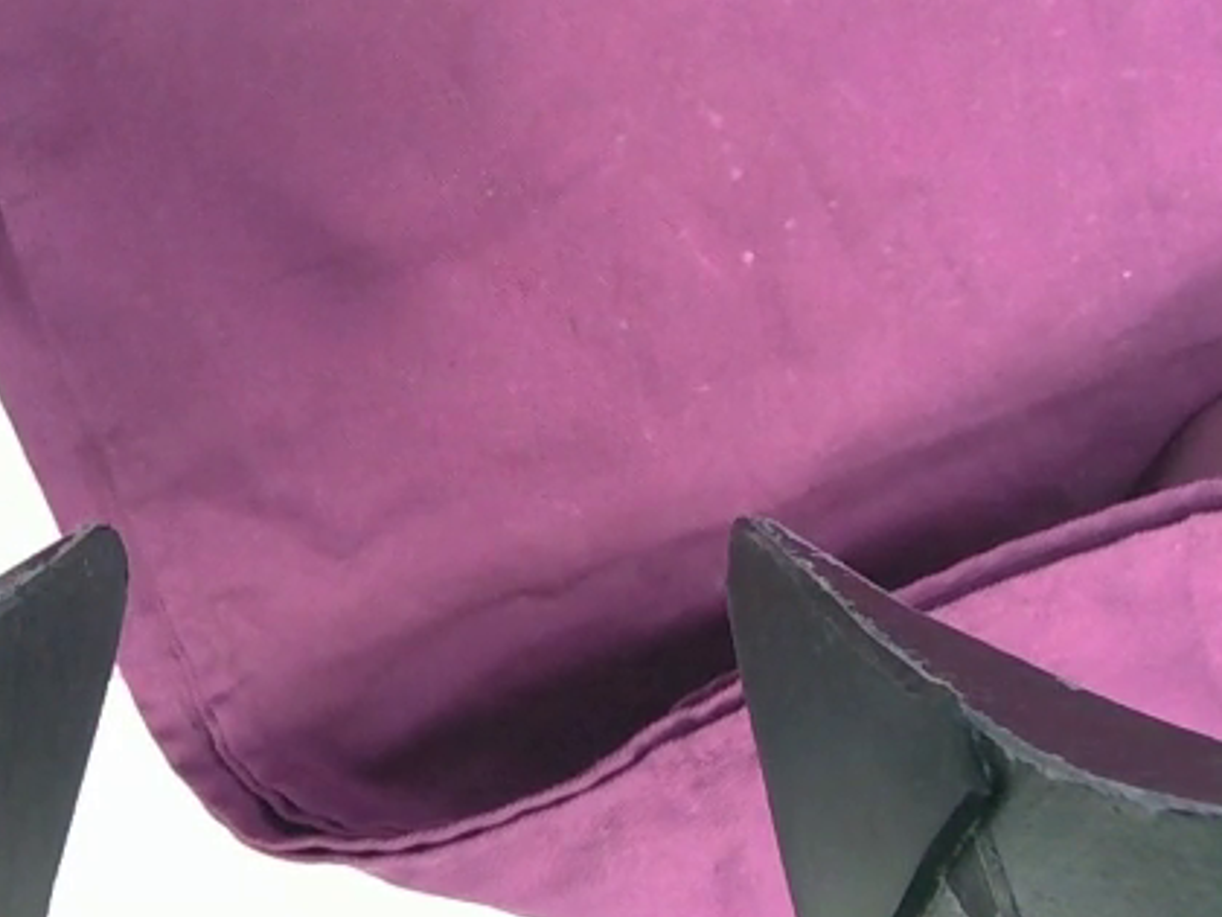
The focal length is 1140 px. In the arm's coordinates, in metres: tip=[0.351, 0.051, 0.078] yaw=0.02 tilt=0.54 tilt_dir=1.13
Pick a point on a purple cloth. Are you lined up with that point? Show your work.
Purple cloth: at (513, 117)
Spot straight below the gripper: (354, 373)
Offset right in the picture ~ 0.029 m
Offset up in the picture ~ 0.044 m
Picture right, in the arm's axes = (cos(yaw), sin(yaw)) = (cos(0.02), sin(0.02)) = (1.000, 0.020)
Picture up, in the arm's axes = (-sin(yaw), cos(yaw)) = (-0.020, 1.000)
Move = offset right * picture right + offset up * picture up = 0.029 * (1.000, 0.020) + 0.044 * (-0.020, 1.000) = (0.028, 0.045) m
Goal = tip + move = (0.351, 0.051) + (0.028, 0.045) = (0.379, 0.096) m
Length of the move = sqrt(0.028**2 + 0.045**2) = 0.053 m
Lined up (within 0.02 m)? 0.053 >= 0.02, so no
